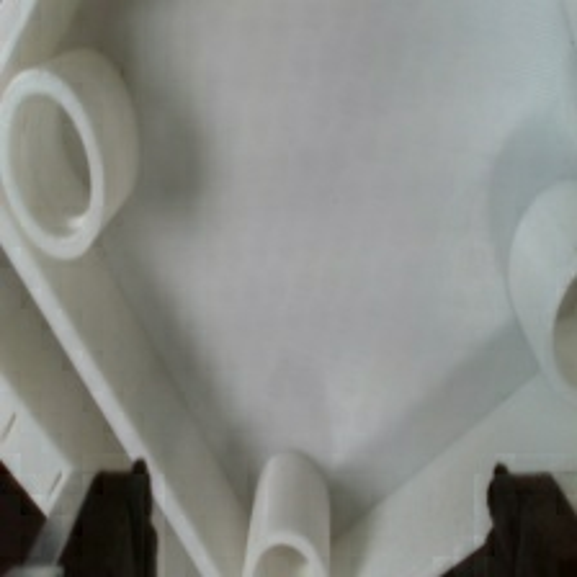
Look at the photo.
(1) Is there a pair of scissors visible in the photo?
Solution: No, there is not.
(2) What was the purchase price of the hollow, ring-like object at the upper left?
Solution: The purchase price cannot be determined from the photo.
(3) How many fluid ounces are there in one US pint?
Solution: 16 US fluid ounces.
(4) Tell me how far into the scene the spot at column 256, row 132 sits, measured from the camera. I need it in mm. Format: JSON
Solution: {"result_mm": 138}
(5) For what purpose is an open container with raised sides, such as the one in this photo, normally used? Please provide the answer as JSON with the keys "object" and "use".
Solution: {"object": "open container with raised sides", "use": "holding and keeping items together"}
